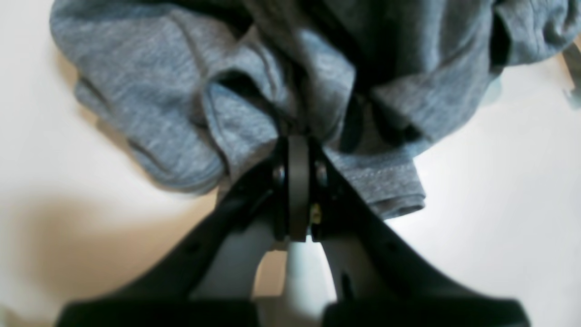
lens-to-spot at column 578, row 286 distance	125 millimetres
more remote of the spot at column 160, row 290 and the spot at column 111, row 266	the spot at column 111, row 266
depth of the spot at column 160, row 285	52 millimetres
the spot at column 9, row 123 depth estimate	113 millimetres
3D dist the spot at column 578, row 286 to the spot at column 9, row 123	296 millimetres
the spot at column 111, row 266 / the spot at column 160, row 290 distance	81 millimetres
